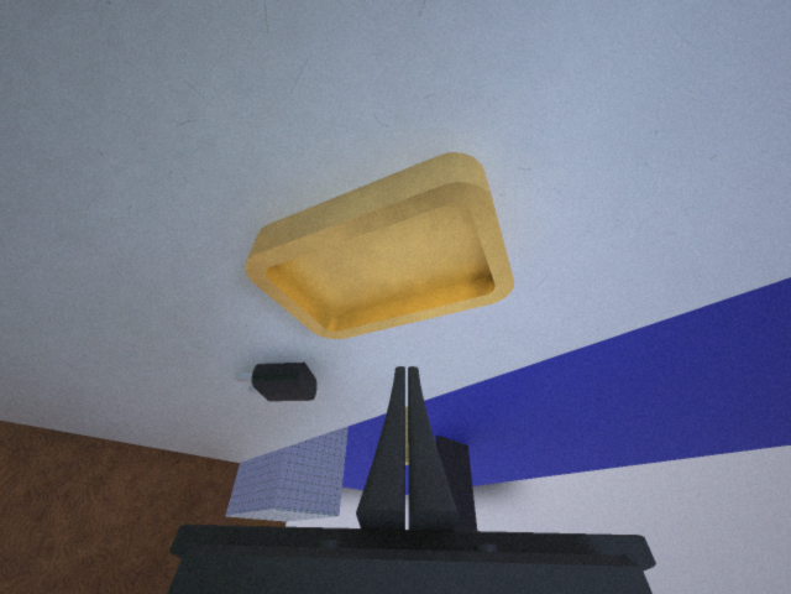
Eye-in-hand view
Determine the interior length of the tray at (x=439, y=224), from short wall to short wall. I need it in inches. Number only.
3.5
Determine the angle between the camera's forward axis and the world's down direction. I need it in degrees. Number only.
52
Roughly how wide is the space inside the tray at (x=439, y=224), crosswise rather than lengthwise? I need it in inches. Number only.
2.1
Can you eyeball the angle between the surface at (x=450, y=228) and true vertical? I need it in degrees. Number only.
90
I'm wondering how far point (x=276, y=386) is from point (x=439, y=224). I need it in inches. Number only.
6.7
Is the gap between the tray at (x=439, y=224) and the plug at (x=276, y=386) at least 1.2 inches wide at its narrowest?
yes
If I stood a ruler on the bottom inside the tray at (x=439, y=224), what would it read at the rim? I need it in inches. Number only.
0.4
